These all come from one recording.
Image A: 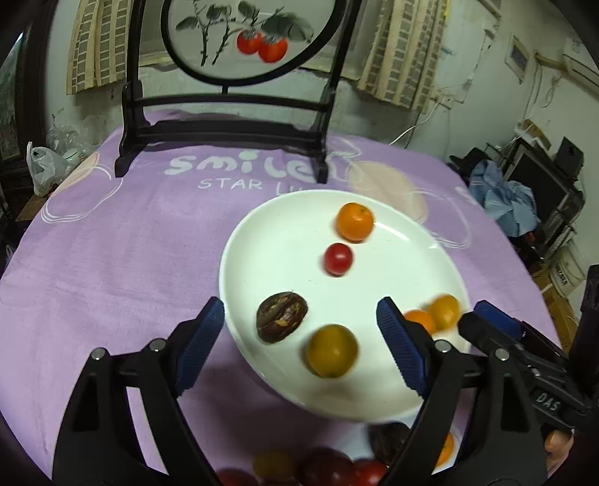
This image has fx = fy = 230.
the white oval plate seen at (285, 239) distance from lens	0.242 m.
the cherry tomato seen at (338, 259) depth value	0.213 m.
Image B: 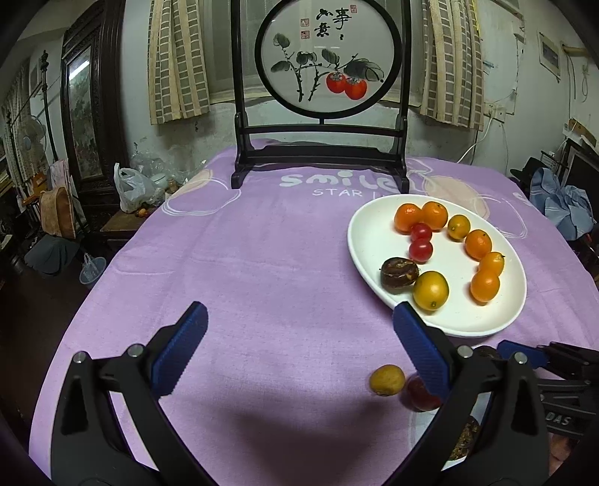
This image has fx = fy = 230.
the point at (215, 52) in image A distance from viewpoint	0.250 m.
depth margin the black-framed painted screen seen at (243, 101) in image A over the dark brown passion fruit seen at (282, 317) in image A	0.160 m.
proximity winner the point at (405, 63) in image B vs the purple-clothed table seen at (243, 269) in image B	The purple-clothed table seen at (243, 269) in image B.
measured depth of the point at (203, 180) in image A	0.292 m.
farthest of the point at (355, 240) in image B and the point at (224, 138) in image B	The point at (224, 138) in image B.
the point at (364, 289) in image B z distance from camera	0.237 m.
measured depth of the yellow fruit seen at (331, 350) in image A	0.137 m.
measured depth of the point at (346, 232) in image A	0.254 m.
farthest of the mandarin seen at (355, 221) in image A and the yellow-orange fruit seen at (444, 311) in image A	The mandarin.
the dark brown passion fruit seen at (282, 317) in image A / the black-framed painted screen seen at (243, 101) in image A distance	0.326 m.
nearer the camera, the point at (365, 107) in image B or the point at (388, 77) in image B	The point at (388, 77) in image B.
